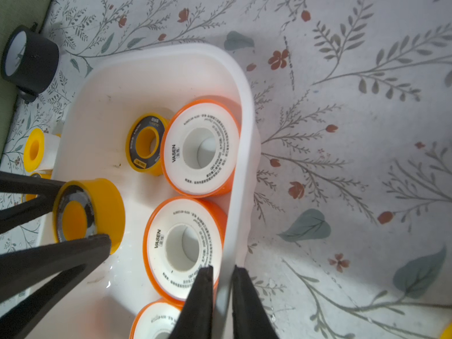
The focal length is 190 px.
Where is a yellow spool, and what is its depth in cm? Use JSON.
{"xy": [148, 129], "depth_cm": 18.3}
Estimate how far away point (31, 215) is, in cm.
13.6
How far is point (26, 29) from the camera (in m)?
0.301
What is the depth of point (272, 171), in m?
0.151
